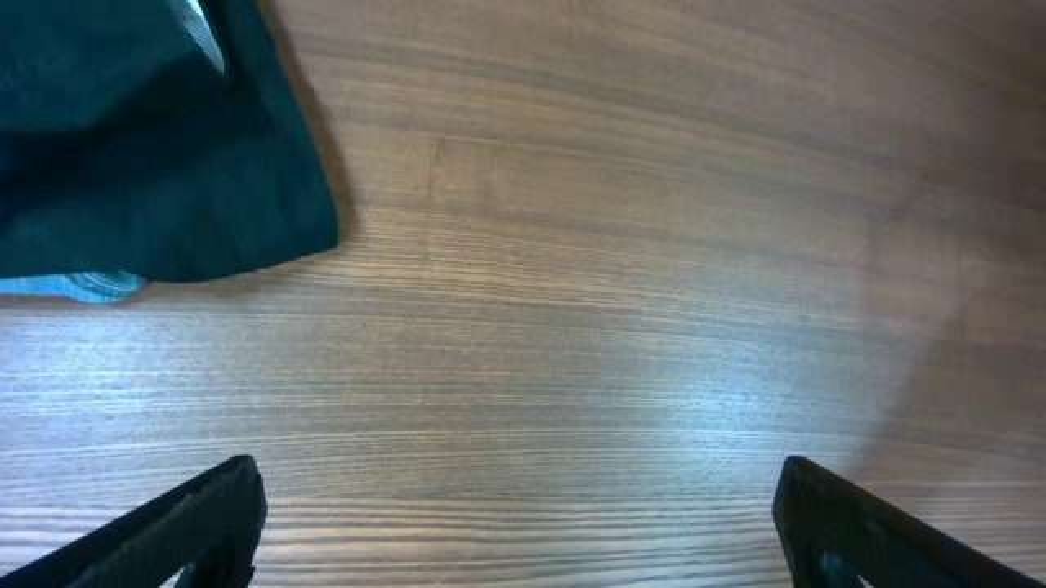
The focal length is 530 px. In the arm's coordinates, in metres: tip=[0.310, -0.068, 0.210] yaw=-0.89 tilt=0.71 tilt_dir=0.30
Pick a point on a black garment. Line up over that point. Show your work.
Black garment: pixel (165, 188)
Spot straight below the gripper: (402, 424)
Gap right in the image ≈ -0.116 m
Gap up in the image ≈ 0.106 m
Image right, in the arm's axes = (cos(yaw), sin(yaw)) = (cos(-0.89), sin(-0.89)) = (0.629, -0.777)
Image up, in the arm's axes = (-sin(yaw), cos(yaw)) = (0.777, 0.629)
Move = gap right × image right + gap up × image up = -0.116 × (0.629, -0.777) + 0.106 × (0.777, 0.629) = (0.009, 0.157) m
Target = tip + move = (0.310, -0.068) + (0.009, 0.157) = (0.319, 0.089) m
Length of the move = √(0.009² + 0.157²) = 0.157 m
Lined up before the move (within 0.02 m)? 0.157 ≥ 0.02, so no
